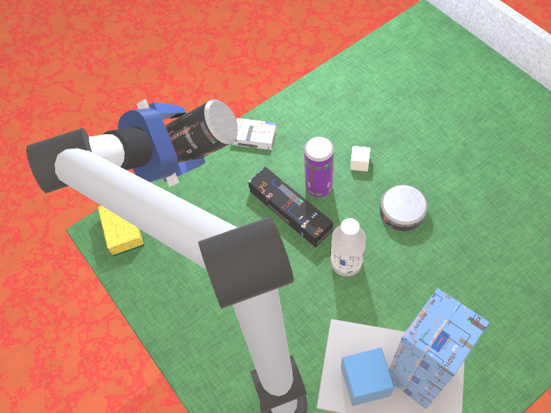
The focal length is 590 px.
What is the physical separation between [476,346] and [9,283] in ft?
4.838

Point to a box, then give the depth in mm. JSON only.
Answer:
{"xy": [434, 347], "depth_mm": 657}

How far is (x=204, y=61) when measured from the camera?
228.8 centimetres

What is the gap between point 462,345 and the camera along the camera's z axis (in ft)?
2.153

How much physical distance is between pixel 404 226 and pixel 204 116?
462mm

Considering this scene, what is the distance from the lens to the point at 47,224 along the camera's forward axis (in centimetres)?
197.4

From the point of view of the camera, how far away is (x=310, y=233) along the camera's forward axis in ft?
3.490

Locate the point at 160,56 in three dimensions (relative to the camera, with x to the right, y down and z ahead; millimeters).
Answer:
(-451, -588, 2317)

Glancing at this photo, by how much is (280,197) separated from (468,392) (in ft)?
1.514

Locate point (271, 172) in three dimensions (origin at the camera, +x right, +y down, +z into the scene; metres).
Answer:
(-0.007, -0.065, 1.132)

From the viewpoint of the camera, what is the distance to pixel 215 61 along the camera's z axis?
228.5 cm

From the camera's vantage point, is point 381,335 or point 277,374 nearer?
point 277,374

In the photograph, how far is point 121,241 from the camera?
108.1 cm

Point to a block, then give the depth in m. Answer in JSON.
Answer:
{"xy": [367, 376], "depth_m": 0.786}

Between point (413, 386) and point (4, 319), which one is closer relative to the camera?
point (413, 386)

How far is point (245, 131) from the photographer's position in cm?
120.2

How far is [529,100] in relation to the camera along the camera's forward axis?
48.26 inches

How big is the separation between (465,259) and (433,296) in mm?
408

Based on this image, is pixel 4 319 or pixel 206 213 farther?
pixel 4 319
